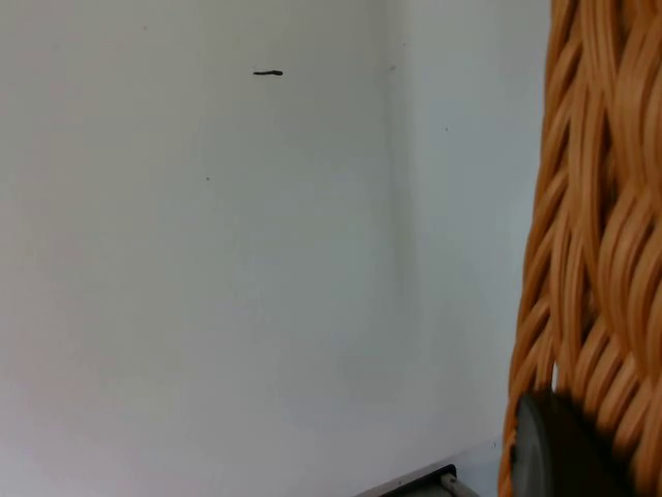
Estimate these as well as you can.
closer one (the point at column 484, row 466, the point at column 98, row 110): the point at column 98, row 110
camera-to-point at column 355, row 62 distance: 322 mm
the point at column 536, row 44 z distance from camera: 371 mm
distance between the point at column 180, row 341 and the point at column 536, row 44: 260 mm
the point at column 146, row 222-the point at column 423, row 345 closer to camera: the point at column 146, row 222
